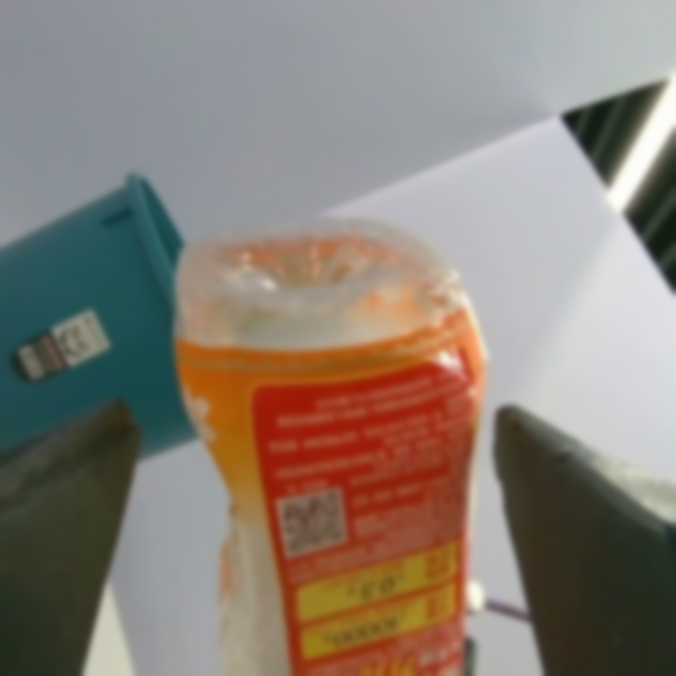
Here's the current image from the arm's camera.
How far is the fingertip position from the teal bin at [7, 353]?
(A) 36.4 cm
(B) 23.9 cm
A

